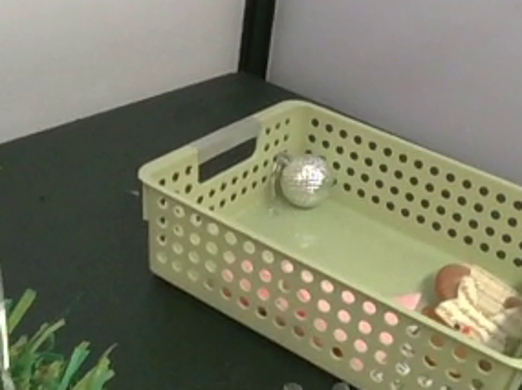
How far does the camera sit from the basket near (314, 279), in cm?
approx. 44.2 centimeters
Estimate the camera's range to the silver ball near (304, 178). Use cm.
approx. 62.5 centimeters
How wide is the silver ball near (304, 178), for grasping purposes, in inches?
approx. 1.9 inches
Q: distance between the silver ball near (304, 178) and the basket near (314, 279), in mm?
approx. 194 millimeters
